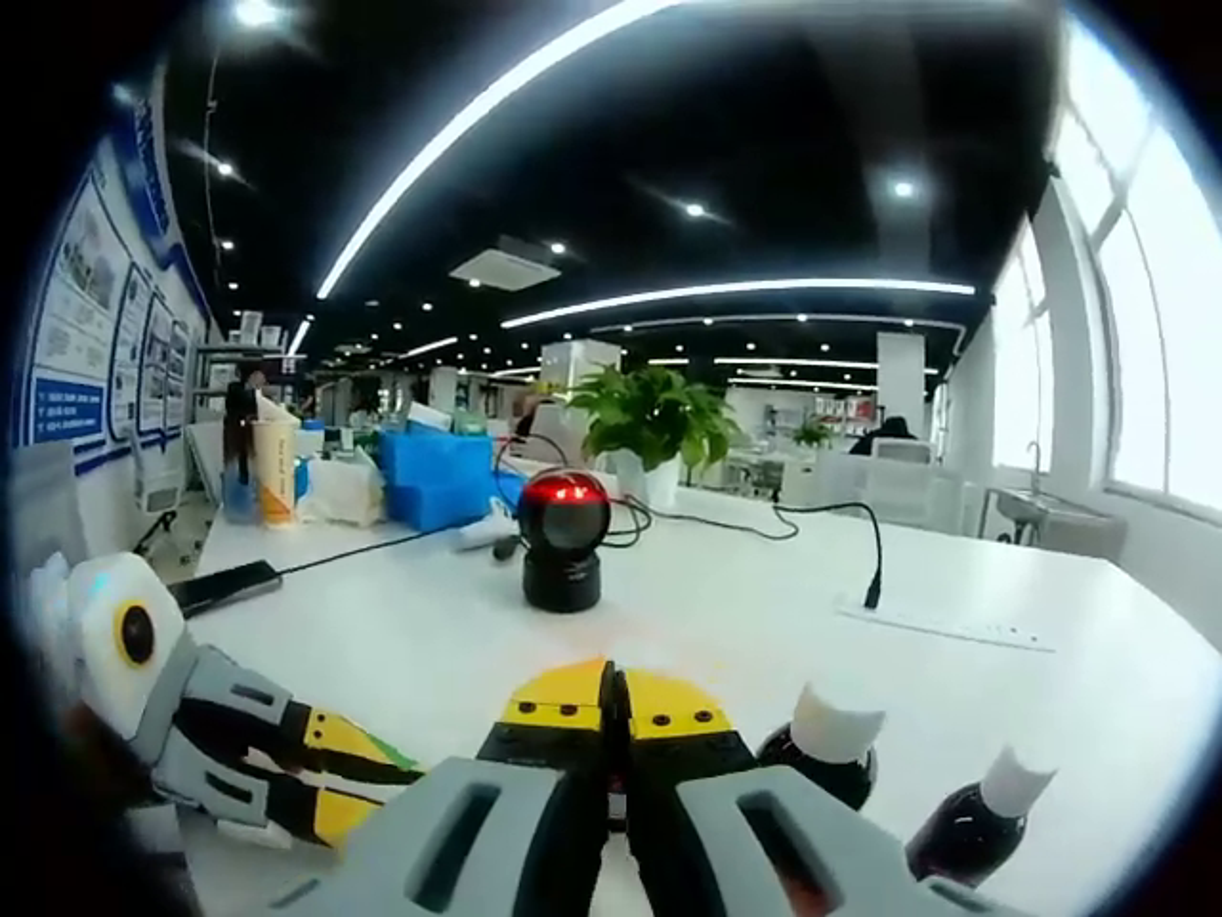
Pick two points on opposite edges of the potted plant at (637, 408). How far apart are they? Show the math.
Actual span ≈ 27.1 cm
Opposite edges: (603, 371), (691, 466)
Span in pixels = √((691 - 603)² + (466 - 371)²) = 129 px
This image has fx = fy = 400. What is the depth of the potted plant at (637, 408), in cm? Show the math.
Distance = focal length · actual span / span in pixels = 400 · 27.1 / 129 = 84.0 cm
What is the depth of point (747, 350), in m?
4.95
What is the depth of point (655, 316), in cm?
496.5
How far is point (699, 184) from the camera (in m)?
2.44
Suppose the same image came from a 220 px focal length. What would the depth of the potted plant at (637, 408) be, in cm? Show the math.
Distance = focal length · actual span / span in pixels = 220 · 27.1 / 129 = 46.2 cm
